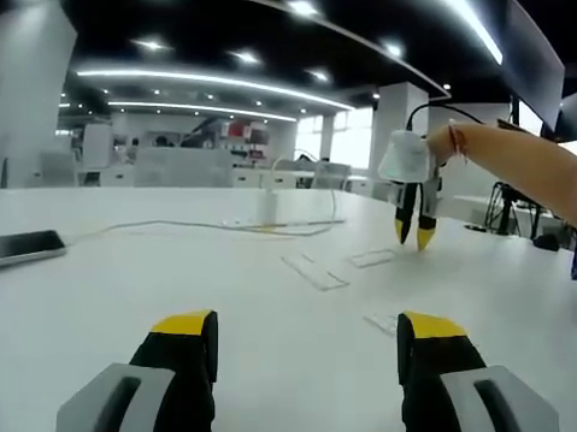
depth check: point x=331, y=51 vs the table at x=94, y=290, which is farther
I think point x=331, y=51.
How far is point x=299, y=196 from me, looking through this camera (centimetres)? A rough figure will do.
Its depth is about 105 cm.
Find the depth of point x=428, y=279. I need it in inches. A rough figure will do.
Around 12 in.
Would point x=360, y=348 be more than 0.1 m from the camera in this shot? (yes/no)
yes
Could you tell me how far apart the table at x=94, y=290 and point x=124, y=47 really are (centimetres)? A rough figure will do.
Just about 468 cm.
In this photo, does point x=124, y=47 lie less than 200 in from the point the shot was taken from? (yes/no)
yes
